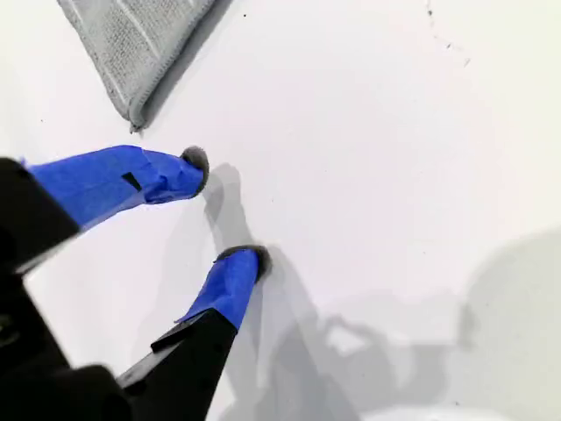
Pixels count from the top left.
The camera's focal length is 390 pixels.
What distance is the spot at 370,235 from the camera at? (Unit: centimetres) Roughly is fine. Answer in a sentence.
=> The spot at 370,235 appears at a camera distance of 11 cm.
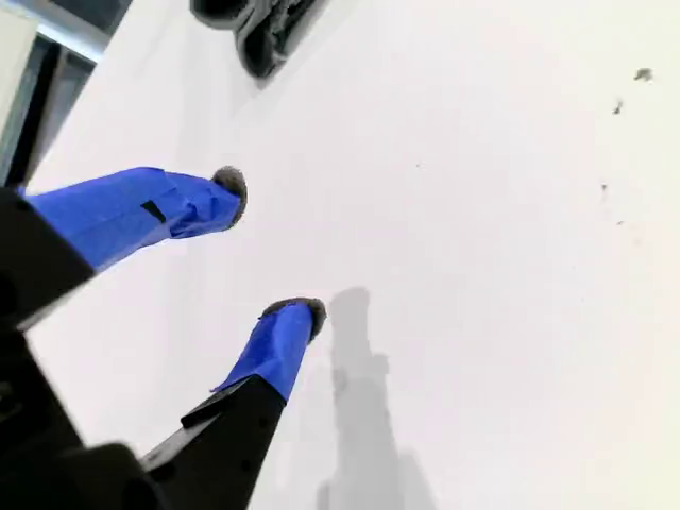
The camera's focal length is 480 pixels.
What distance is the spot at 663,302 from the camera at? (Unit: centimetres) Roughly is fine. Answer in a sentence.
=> The spot at 663,302 appears at a camera distance of 11 cm.
